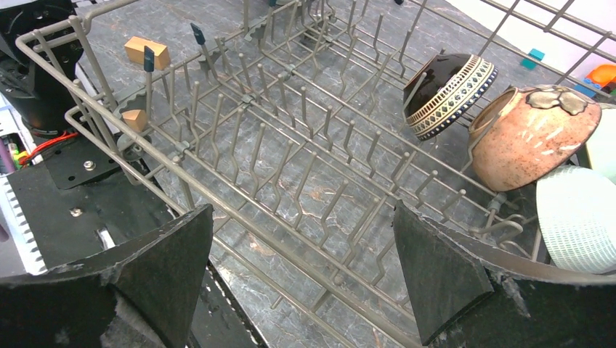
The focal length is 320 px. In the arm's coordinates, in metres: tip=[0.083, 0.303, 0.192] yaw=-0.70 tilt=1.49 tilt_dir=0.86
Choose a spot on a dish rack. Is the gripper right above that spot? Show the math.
Dish rack: at (279, 141)
Where the gripper would land: (281, 292)
Gap right in the image ≈ -0.010 m
Gap up in the image ≈ 0.195 m
Image right, in the arm's axes = (cos(yaw), sin(yaw)) = (cos(-0.70), sin(-0.70)) = (0.765, -0.644)
Image up, in the arm's axes = (-sin(yaw), cos(yaw)) = (0.644, 0.765)
Move = gap right × image right + gap up × image up = -0.010 × (0.765, -0.644) + 0.195 × (0.644, 0.765) = (0.118, 0.156) m
Goal = tip + move = (0.083, 0.303) + (0.118, 0.156) = (0.201, 0.459) m
Distance to move = √(0.118² + 0.156²) = 0.196 m
Lined up (within 0.02 m)? 0.196 ≥ 0.02, so no
